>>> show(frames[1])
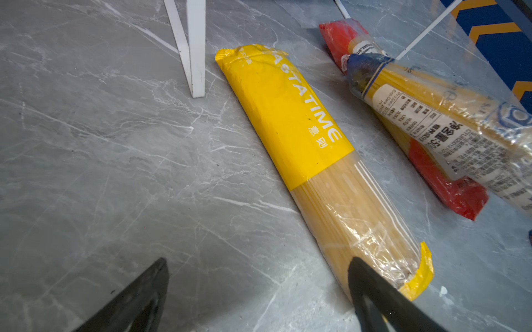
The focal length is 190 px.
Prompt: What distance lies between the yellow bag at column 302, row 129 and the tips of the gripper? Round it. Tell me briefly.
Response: It's 12 centimetres.

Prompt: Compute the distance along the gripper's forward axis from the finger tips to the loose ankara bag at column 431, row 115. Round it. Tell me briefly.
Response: Something like 11 centimetres.

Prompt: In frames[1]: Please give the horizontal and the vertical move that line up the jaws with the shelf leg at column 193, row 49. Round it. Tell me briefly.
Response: Just 5 centimetres to the left and 10 centimetres up.

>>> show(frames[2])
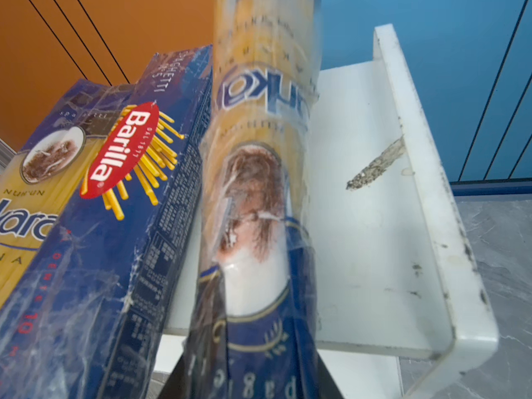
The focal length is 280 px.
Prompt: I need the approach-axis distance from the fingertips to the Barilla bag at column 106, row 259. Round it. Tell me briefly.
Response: Around 3 centimetres to go.

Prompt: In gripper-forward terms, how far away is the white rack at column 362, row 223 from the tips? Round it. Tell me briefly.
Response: Something like 6 centimetres.

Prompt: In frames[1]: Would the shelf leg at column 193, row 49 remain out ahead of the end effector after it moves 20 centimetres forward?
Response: nope

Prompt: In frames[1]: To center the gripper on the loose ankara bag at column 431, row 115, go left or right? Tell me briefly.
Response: For the loose ankara bag at column 431, row 115, it's right.

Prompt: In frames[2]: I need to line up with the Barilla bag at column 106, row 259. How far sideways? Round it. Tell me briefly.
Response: About 6 centimetres to the left.

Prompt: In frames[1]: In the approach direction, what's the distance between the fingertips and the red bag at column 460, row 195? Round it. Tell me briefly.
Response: It's 11 centimetres.

